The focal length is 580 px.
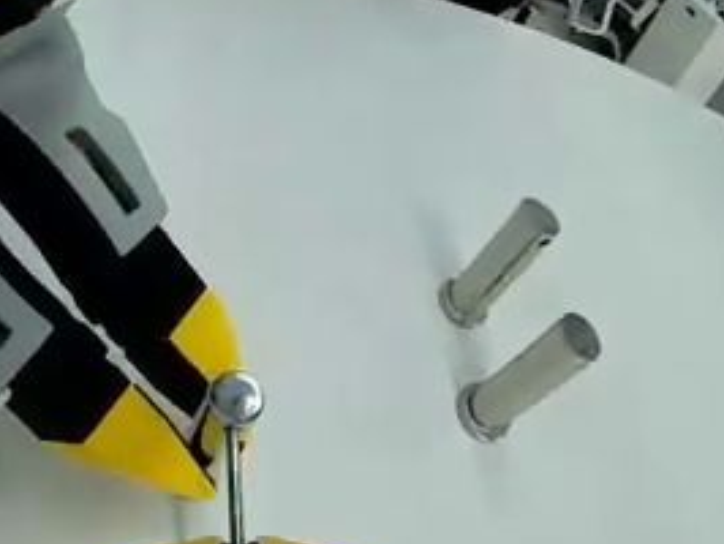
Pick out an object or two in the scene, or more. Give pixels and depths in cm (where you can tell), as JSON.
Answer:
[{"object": "thin cotter pin", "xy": [235, 504]}, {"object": "held metal pin", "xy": [235, 401], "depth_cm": 12.4}]

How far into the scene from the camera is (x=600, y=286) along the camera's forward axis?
33.0 centimetres

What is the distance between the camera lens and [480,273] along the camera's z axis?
0.245 m

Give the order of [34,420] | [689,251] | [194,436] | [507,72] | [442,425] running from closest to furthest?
[34,420]
[194,436]
[442,425]
[689,251]
[507,72]

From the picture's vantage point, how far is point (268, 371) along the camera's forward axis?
0.673 ft

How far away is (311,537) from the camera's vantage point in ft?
0.572

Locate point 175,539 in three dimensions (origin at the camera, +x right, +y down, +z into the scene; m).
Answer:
(-0.053, 0.082, 0.155)

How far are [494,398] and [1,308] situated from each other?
176 millimetres

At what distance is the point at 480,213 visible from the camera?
1.044 ft

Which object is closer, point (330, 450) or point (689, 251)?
point (330, 450)

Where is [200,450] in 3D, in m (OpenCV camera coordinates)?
(-0.040, 0.046, 0.140)

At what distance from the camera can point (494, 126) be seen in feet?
1.288

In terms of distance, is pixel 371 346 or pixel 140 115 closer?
pixel 371 346

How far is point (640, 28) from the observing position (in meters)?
2.980

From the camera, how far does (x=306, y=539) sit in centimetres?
17.3

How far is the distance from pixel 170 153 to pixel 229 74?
83 mm

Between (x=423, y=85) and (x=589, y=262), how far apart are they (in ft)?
0.530

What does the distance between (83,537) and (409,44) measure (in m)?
0.397
